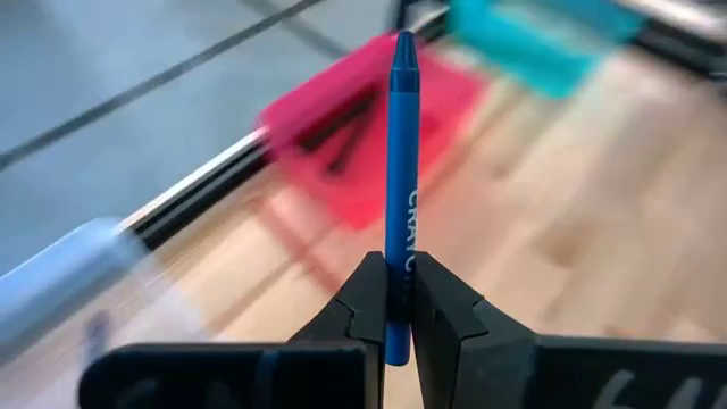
Query: how far away is the blue pen from the camera in this shot
In cm, please. Round it.
Result: Close to 9 cm.
Query: The blue pen, length end to end (cm)? Round it.
Result: I'd say 8 cm.
